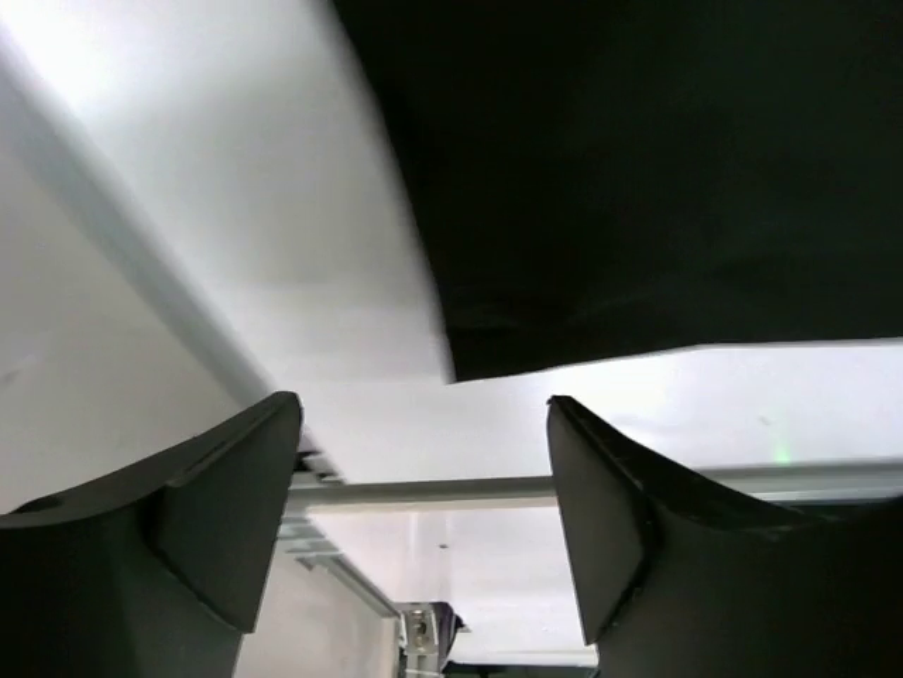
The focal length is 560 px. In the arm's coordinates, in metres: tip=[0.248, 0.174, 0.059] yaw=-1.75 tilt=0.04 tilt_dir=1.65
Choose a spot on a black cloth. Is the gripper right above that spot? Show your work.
Black cloth: pixel (638, 175)
Going straight down, the gripper lands at: (431, 278)
Error right in the picture: about 0.055 m
Error up in the picture: about 0.042 m
Picture right, in the arm's axes = (cos(yaw), sin(yaw)) = (cos(-1.75), sin(-1.75)) = (-0.178, -0.984)
Picture up, in the arm's axes = (-sin(yaw), cos(yaw)) = (0.984, -0.178)
Move = error right * picture right + error up * picture up = 0.055 * (-0.178, -0.984) + 0.042 * (0.984, -0.178) = (0.032, -0.062) m
Goal = tip + move = (0.248, 0.174) + (0.032, -0.062) = (0.280, 0.112) m
Distance to move = sqrt(0.032^2 + (-0.062)^2) = 0.070 m
Lined up (within 0.02 m)? 0.070 >= 0.02, so no
